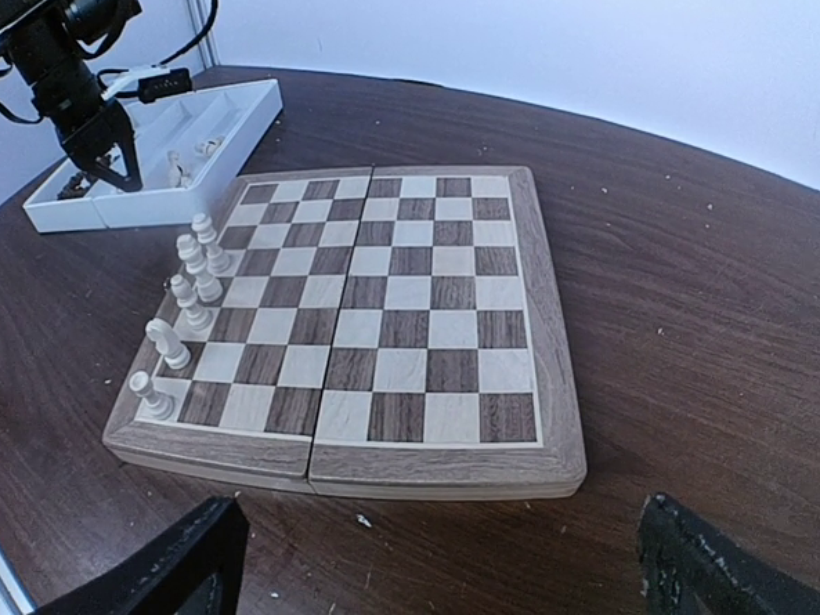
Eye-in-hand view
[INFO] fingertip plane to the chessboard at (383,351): 0.17 m.
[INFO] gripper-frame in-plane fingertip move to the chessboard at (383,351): Left 0.03 m; down 0.06 m.
